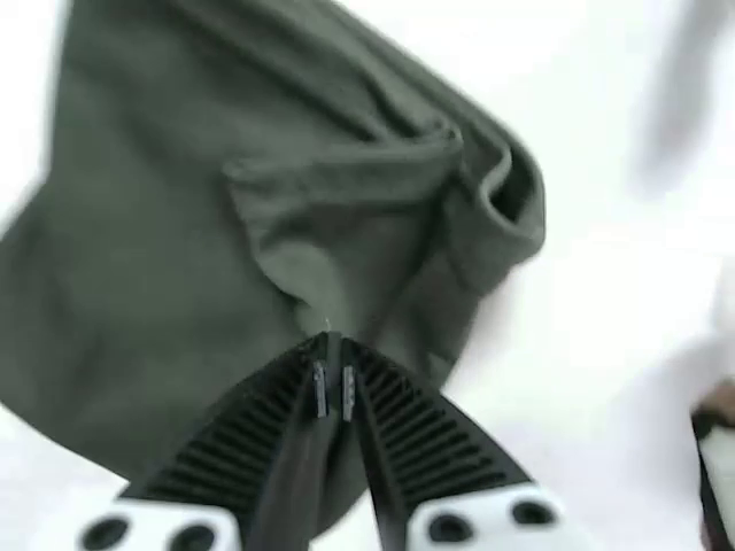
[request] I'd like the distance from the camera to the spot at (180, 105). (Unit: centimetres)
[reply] Roughly 15.8 cm from the viewpoint.
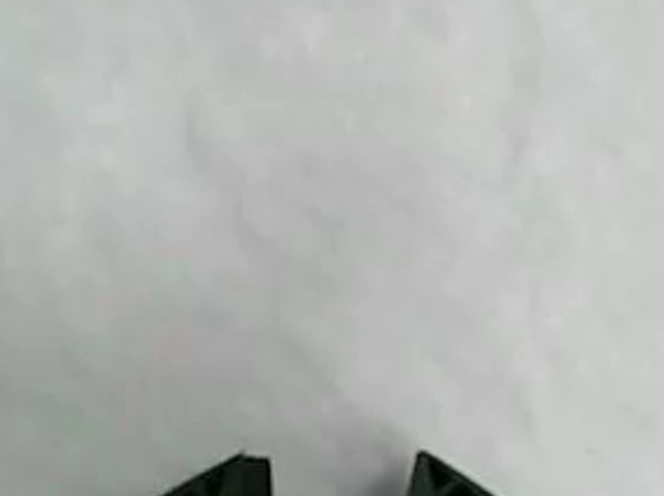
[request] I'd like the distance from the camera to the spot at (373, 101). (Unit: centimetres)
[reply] Roughly 13.8 cm from the viewpoint.
